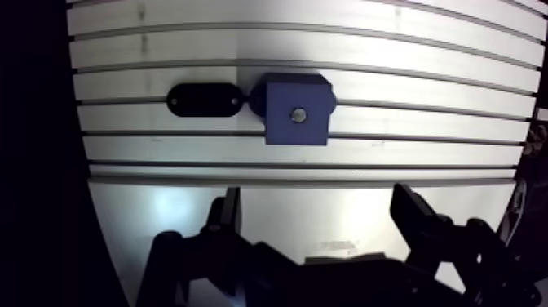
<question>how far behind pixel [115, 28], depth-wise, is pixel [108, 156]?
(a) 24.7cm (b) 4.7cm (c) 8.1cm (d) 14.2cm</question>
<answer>c</answer>
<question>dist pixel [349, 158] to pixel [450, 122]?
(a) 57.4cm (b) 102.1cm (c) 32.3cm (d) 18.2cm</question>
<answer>d</answer>
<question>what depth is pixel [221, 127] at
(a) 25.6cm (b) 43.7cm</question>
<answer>b</answer>
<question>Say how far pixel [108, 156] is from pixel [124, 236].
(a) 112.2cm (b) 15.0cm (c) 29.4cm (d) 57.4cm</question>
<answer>b</answer>
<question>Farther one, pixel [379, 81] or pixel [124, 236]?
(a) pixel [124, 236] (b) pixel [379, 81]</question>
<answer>a</answer>
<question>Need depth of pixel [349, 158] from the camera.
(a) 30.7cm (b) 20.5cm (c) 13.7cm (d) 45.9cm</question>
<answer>d</answer>
